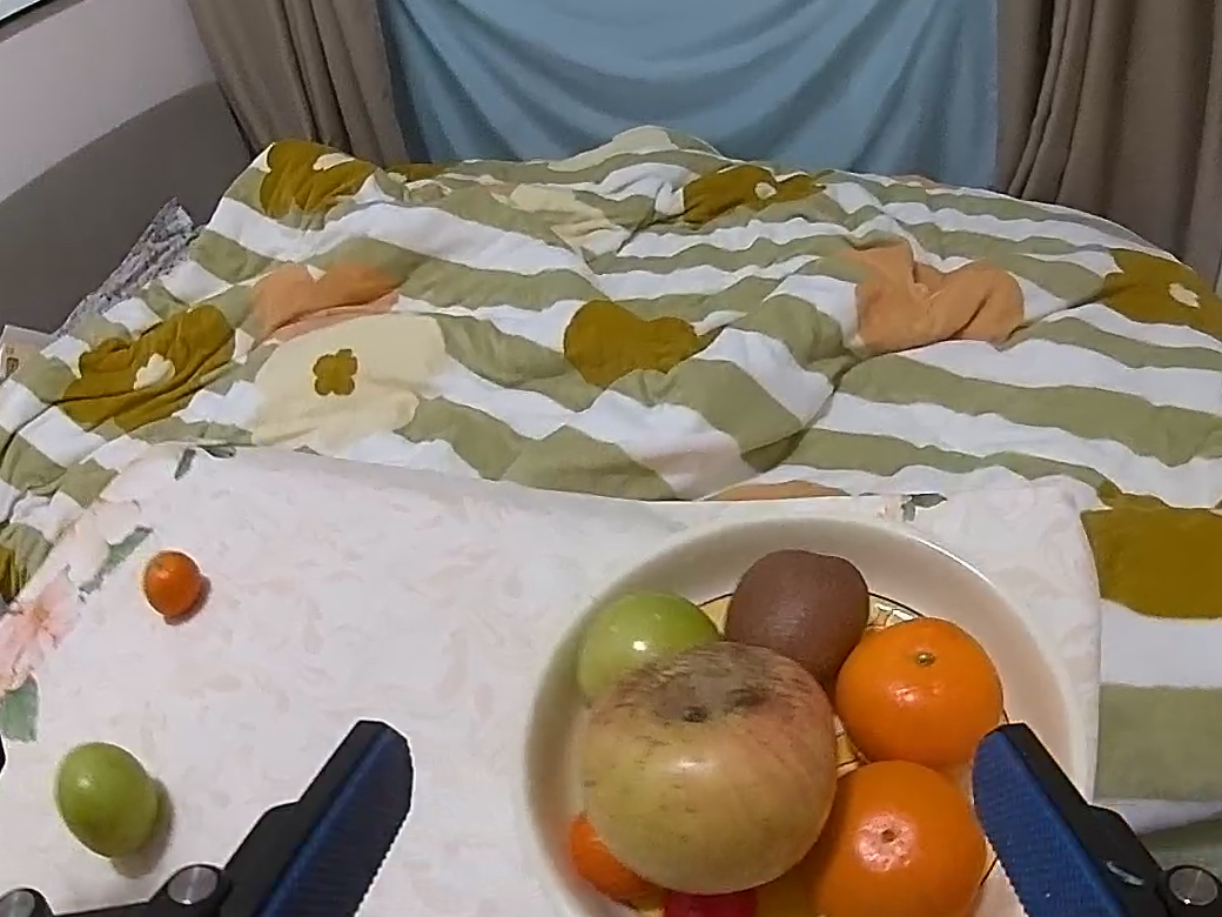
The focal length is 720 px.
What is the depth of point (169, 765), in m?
0.28
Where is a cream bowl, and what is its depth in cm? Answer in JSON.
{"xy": [1022, 684], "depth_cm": 24.5}
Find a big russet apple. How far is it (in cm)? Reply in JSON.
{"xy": [710, 768], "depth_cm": 16.8}
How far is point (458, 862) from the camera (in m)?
0.24
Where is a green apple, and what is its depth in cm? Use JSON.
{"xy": [645, 633], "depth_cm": 24.2}
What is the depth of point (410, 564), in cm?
35.0
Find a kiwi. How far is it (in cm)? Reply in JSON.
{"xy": [798, 603], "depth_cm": 25.5}
